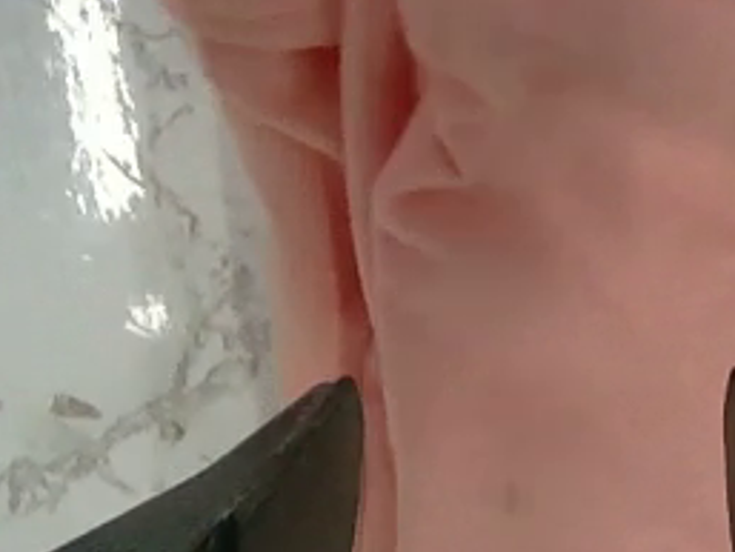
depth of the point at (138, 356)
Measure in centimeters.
21.9 cm

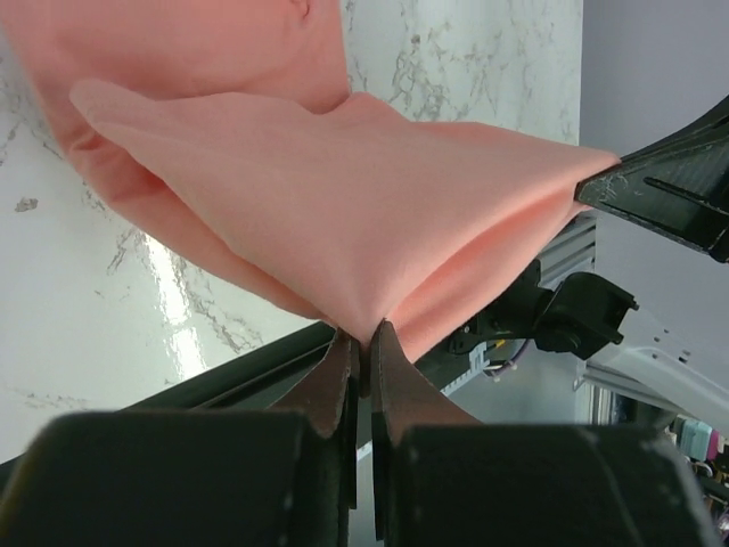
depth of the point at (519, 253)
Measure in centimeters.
20.3 cm

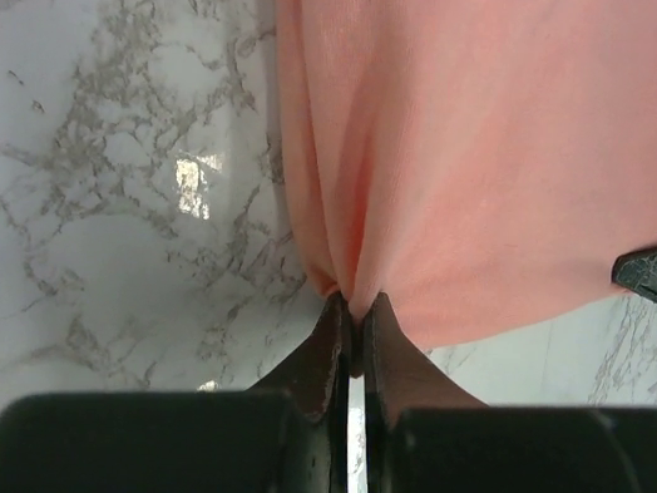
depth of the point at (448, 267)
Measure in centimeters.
16.3 cm

